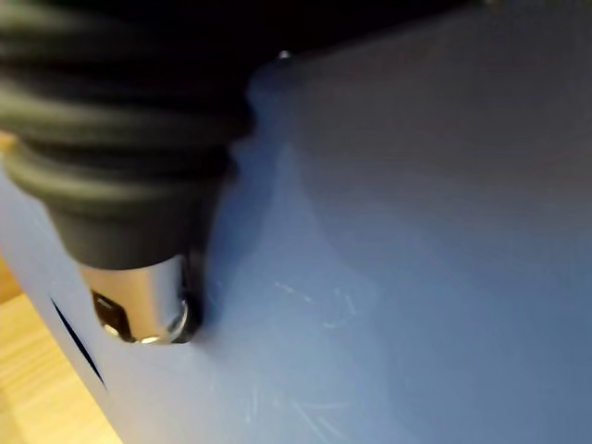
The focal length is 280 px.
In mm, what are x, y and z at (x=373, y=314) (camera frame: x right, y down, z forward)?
(29, 28, 95)

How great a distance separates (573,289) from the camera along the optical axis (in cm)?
7.1

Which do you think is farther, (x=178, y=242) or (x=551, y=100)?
(x=178, y=242)

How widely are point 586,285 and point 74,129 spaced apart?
0.125 metres

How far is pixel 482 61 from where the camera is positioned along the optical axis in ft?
0.216

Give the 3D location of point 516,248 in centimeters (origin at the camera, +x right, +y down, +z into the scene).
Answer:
(6.2, 0.4, 7.5)

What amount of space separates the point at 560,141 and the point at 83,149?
0.108m

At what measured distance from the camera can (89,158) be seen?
0.207 ft

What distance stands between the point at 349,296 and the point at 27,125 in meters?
0.094

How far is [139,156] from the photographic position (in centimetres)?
6.5

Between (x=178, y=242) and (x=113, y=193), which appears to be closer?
(x=113, y=193)

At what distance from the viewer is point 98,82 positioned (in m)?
0.054

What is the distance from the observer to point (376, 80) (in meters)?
0.077

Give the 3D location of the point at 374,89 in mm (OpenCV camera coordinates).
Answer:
(24, -41, 79)

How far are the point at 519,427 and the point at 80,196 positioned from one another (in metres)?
0.141

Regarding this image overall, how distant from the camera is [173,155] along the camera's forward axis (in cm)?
6.9

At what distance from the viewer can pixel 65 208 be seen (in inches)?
2.76

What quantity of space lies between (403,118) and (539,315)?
6.7cm

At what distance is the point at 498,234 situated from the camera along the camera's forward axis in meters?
0.076

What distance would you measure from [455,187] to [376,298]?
0.138ft
